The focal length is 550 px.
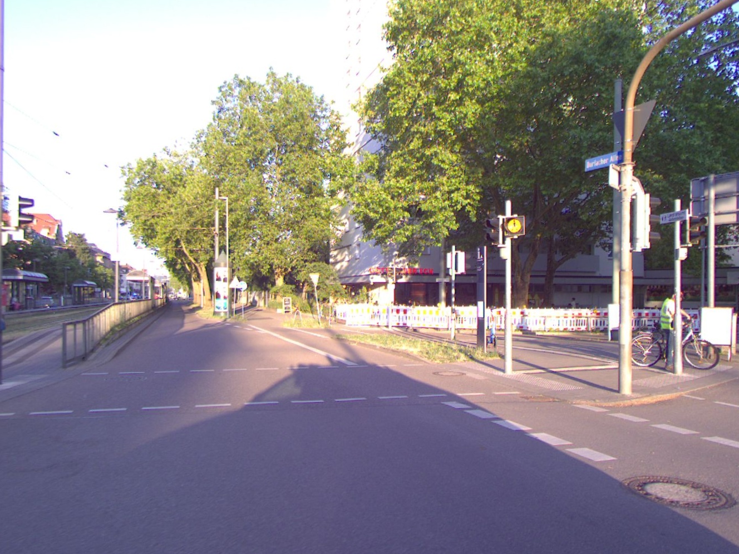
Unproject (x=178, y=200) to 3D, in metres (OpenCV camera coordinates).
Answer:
(-18.42, -7.12, 52.55)

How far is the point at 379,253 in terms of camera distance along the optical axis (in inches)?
1788

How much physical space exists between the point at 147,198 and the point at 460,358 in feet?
176

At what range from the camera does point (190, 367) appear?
11879mm

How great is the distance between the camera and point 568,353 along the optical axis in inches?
568

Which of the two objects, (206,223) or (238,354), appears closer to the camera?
(238,354)

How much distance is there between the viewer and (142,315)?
106 feet

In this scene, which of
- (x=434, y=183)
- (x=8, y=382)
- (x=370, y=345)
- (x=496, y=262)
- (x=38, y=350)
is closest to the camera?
(x=8, y=382)

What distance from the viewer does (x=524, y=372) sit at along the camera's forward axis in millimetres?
11491

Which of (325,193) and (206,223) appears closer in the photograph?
(325,193)

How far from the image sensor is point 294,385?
9.55 metres

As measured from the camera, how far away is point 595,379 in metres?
10.5

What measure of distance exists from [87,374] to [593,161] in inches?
898

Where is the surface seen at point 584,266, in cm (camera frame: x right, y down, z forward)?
(1885, -86, 5002)

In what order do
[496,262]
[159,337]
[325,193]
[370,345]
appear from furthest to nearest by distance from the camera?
1. [496,262]
2. [325,193]
3. [159,337]
4. [370,345]

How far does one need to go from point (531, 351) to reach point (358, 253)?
36.9 metres

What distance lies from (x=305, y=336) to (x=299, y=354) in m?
7.00

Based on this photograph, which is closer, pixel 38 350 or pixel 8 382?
pixel 8 382

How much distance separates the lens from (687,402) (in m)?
8.58

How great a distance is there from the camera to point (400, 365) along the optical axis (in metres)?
12.5

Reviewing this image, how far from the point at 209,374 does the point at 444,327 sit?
18.9 m

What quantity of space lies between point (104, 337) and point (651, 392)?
1430 centimetres

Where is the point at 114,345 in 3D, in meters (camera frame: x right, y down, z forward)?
(-7.31, 1.90, 15.40)
